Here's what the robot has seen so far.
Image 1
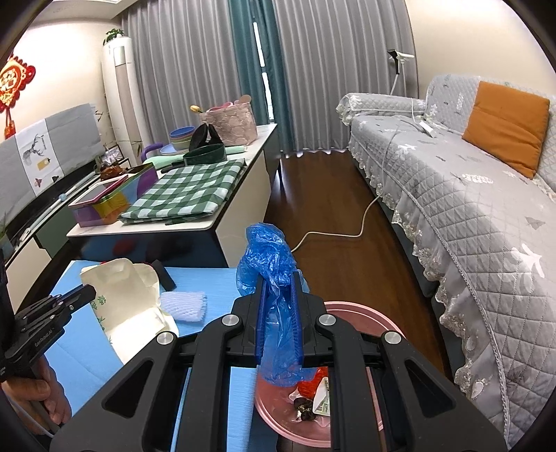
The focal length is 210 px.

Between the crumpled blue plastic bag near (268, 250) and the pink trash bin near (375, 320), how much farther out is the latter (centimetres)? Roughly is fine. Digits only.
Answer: 19
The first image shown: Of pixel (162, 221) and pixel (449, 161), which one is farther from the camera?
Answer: pixel (449, 161)
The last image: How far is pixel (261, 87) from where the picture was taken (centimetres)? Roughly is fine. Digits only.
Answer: 170
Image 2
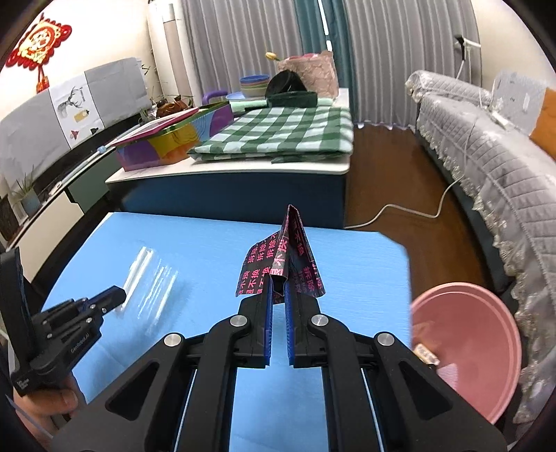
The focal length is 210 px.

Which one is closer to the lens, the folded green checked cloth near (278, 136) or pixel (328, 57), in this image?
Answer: folded green checked cloth near (278, 136)
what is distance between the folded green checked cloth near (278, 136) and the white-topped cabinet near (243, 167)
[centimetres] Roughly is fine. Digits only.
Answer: 9
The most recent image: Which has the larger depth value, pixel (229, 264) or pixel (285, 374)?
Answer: pixel (229, 264)
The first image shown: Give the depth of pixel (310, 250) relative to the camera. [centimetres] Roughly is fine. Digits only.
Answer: 86
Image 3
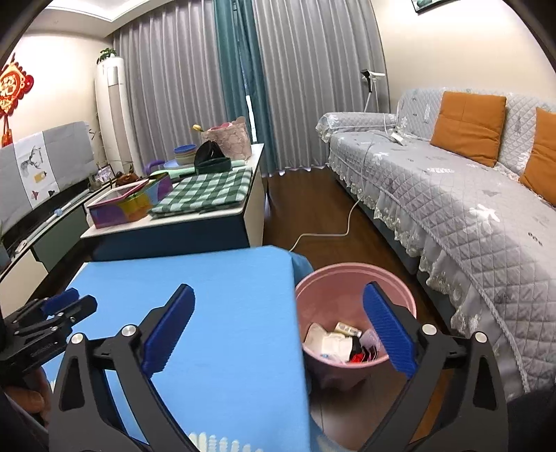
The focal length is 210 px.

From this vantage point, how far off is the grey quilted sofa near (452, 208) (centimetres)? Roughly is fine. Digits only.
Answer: 40
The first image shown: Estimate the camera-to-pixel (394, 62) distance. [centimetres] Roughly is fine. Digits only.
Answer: 132
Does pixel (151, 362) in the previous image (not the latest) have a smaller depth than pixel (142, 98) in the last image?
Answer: Yes
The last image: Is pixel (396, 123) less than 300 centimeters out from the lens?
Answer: Yes
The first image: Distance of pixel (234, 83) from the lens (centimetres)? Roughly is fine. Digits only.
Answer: 168
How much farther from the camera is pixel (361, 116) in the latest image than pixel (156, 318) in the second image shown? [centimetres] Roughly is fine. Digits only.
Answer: 128
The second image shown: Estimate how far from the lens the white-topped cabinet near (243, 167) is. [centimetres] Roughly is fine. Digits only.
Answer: 29
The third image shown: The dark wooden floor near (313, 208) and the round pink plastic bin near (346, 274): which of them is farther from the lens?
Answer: dark wooden floor
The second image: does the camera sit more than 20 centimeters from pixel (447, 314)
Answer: Yes
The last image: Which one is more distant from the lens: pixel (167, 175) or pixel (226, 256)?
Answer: pixel (167, 175)
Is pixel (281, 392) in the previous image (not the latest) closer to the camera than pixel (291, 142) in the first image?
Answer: Yes
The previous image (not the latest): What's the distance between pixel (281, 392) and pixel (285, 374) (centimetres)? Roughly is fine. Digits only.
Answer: 2
